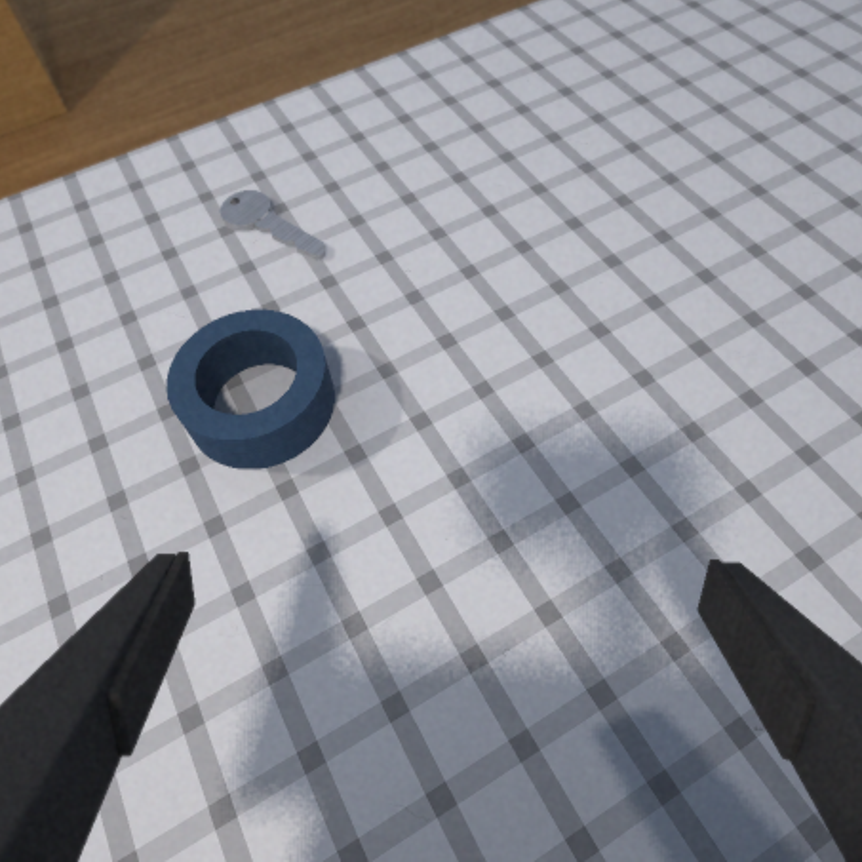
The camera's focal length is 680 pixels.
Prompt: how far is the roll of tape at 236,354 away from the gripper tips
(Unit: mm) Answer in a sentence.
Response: The Euclidean distance from the gripper fingertips to the roll of tape is 133 millimeters.

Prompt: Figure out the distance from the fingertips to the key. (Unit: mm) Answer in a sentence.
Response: The gap from the gripper tips to the key is around 194 millimeters.

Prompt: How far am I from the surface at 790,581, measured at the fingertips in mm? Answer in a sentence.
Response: The gap from the gripper tips to the surface at 790,581 is around 116 millimeters.

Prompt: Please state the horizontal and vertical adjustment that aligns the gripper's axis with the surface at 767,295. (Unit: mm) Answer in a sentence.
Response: To center the surface at 767,295 on the tool axis, the gripper moves 120 millimeters to the right and 17 millimeters up.

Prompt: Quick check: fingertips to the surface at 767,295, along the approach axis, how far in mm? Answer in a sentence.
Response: The forward distance from the fingertips along the approach axis to the surface at 767,295 is 133 millimeters.

